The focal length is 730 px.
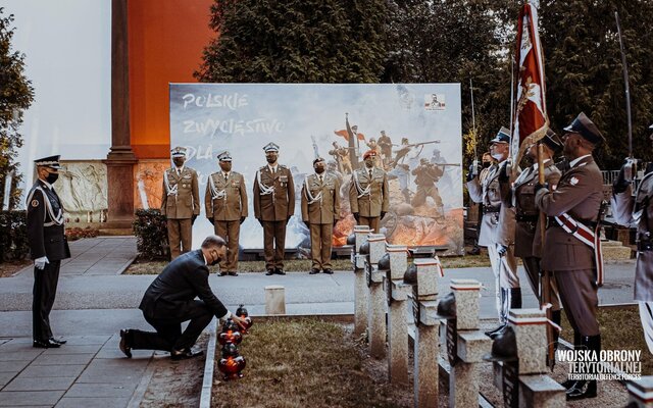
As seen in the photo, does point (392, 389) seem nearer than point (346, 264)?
Yes

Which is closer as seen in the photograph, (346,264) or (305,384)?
(305,384)

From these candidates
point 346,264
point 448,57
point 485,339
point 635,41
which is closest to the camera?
point 485,339

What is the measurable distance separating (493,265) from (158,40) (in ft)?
60.9

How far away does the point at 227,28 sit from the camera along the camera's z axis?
21.9 metres

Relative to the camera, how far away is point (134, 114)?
23.7m

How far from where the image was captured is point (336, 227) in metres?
15.1

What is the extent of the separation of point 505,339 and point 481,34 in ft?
98.5

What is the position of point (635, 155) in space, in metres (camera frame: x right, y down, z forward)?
(11.20, -1.76, 26.38)

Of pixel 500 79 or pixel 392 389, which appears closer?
pixel 392 389

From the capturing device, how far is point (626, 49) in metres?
25.8

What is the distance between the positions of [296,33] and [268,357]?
1504cm

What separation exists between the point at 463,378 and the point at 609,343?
3615 mm

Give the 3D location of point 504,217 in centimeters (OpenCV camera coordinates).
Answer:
(192, 15, 785)

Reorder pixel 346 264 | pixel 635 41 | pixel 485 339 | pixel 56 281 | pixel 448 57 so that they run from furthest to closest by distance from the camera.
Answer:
pixel 448 57 → pixel 635 41 → pixel 346 264 → pixel 56 281 → pixel 485 339

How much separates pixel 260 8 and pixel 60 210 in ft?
47.0

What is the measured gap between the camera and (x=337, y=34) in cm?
2112

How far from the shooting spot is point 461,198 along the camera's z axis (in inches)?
608

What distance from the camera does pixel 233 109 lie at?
1484 cm

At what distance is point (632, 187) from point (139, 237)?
34.8 feet

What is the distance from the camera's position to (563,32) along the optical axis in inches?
1061

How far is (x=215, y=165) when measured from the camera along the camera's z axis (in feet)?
48.0

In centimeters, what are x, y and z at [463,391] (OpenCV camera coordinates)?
(82, 112, 433)
